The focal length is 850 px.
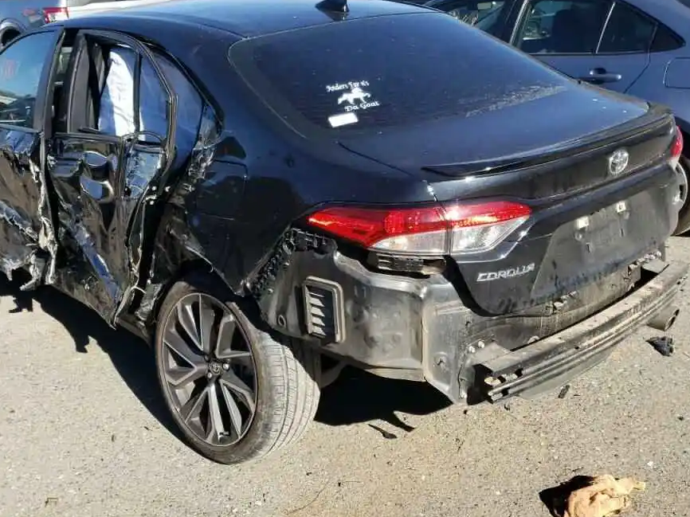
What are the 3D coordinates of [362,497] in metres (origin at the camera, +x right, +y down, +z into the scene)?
(0.07, 0.91, 3.25)

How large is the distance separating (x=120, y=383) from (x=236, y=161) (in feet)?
5.30

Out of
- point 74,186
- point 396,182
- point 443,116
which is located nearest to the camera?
point 396,182

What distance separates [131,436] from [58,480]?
40cm

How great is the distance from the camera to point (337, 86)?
3291 millimetres

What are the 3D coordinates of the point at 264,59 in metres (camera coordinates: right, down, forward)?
(-0.32, -0.79, 3.35)

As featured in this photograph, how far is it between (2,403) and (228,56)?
6.60 feet

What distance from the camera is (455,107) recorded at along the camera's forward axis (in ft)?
10.9

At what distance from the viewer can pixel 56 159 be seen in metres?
3.96

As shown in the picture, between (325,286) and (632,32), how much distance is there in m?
3.87

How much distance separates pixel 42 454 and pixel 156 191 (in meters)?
1.25

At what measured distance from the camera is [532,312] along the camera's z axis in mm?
2998

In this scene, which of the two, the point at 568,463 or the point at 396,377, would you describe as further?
the point at 568,463

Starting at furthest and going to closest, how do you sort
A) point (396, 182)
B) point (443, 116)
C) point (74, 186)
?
1. point (74, 186)
2. point (443, 116)
3. point (396, 182)

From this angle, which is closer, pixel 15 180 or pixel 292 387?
pixel 292 387

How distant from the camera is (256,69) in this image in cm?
328

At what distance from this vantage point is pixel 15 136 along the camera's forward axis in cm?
428

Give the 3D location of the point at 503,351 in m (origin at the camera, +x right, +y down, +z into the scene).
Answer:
(0.53, 0.31, 2.90)

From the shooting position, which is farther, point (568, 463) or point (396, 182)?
point (568, 463)

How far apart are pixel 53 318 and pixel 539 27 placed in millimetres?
4014

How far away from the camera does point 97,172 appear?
367 centimetres

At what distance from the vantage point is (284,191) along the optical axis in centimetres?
287

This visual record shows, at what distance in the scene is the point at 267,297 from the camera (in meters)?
2.92
